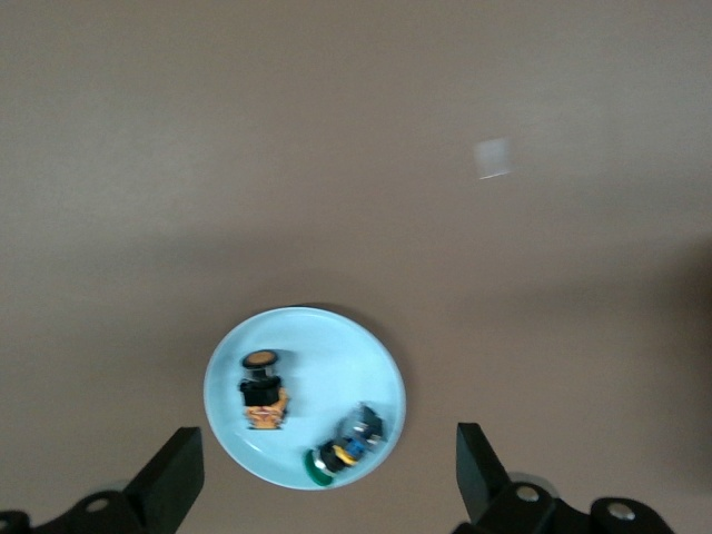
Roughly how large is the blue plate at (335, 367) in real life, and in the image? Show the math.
Real span ≈ 18.6 cm
Edges: (205, 398), (404, 398)
Apparent span = 404 − 205 = 199 px
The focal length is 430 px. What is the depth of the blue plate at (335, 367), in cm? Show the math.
Distance from the camera = focal length × real span / apparent span = 430 × 18.6 / 199 = 40.2 cm
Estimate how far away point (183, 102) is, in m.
0.368
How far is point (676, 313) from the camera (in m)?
0.378
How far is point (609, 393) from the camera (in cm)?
39.7
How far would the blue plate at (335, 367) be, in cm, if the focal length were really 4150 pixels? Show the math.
Distance from the camera = focal length × real span / apparent span = 4150 × 18.6 / 199 = 387.9 cm
